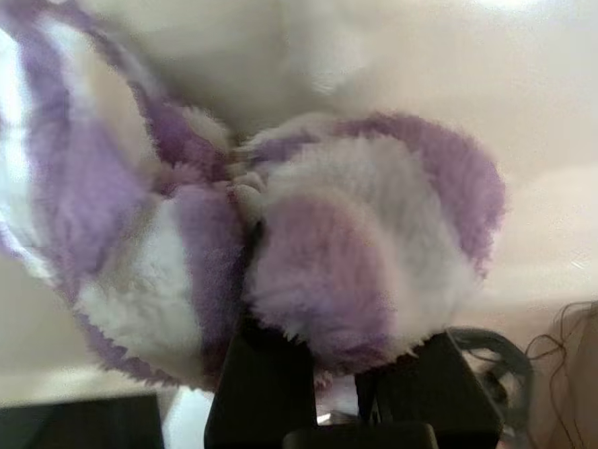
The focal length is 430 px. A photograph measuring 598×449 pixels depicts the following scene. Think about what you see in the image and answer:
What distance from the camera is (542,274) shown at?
0.209 meters

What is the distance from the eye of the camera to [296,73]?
15.0cm

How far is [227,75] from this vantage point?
14.9 cm

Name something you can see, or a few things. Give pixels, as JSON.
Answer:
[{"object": "towel", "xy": [303, 258]}]

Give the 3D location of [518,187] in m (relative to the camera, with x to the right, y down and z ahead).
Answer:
(0.092, -0.016, 0.183)

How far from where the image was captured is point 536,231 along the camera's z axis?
0.196 meters

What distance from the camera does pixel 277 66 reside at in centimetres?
14.8

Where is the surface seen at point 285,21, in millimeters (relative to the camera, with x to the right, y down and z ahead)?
(-4, -66, 141)

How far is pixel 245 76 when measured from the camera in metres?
0.149

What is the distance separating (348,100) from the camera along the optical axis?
6.11 inches

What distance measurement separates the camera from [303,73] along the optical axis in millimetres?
149
